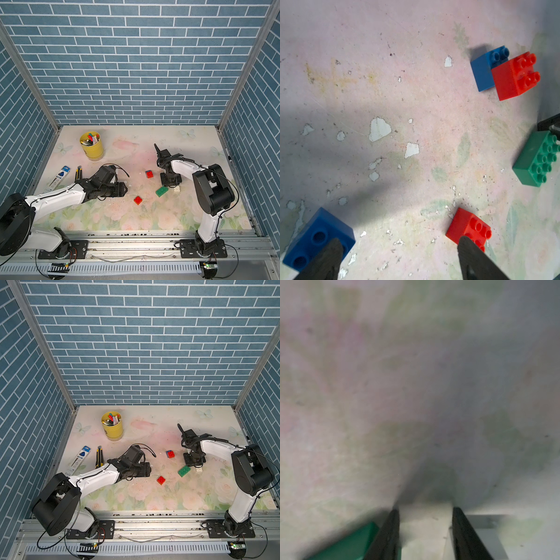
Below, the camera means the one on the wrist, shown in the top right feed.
If I wanted my jaws lined up with the joined blue brick near (482, 73), how far would I slide sideways? Tell me briefly. Answer: Roughly 8.6 centimetres to the right for the joined blue brick near (482, 73).
How much more must the gripper move forward for its fingers to be level with the joined blue brick near (482, 73)? Tell me briefly. Answer: Roughly 11.6 centimetres ahead of the tips.
Along the gripper frame's vertical axis, how far is the joined blue brick near (482, 73) from where the gripper points? Tell me briefly. Answer: Moving 8.1 centimetres up aligns it.
